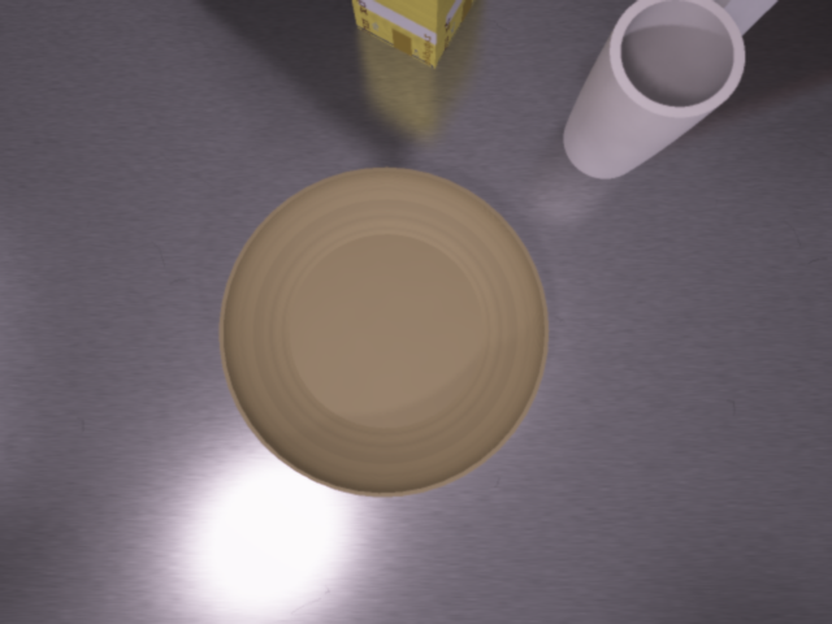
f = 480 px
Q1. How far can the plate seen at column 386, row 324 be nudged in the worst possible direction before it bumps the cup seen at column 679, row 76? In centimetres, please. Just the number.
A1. 5.7

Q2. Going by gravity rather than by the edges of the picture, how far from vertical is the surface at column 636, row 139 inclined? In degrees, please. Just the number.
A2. 2

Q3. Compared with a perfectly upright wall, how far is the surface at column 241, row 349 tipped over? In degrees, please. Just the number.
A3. 53

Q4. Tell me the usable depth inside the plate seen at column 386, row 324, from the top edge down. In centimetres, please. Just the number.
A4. 2.0

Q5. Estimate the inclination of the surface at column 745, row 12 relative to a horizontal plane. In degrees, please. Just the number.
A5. 90

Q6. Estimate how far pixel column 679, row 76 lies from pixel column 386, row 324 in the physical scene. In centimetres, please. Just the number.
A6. 19.6

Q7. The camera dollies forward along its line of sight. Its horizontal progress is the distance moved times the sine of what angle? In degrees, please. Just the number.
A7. 5

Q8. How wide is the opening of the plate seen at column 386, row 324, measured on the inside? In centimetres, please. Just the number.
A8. 17.1

